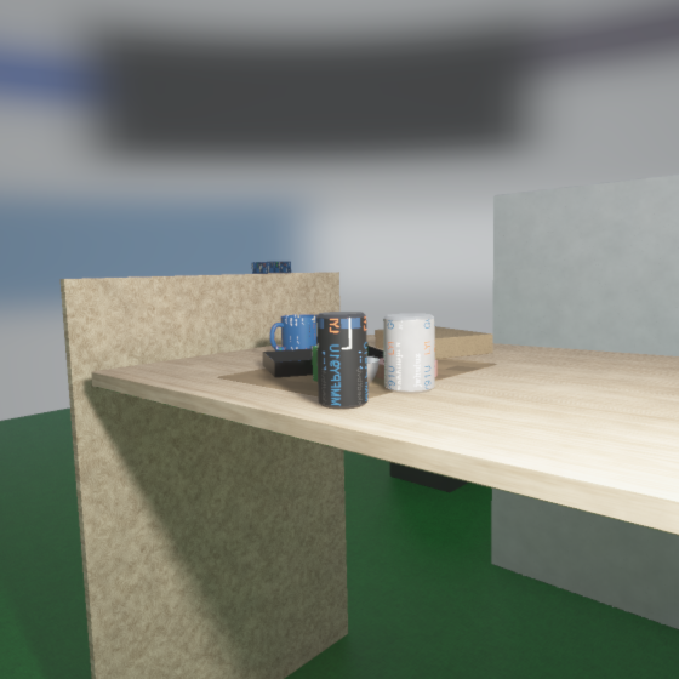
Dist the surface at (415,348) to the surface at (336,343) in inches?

5.5 in

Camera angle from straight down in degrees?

83 deg

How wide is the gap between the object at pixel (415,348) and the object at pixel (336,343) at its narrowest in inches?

2.5 in

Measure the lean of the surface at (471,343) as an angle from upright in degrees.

0 deg

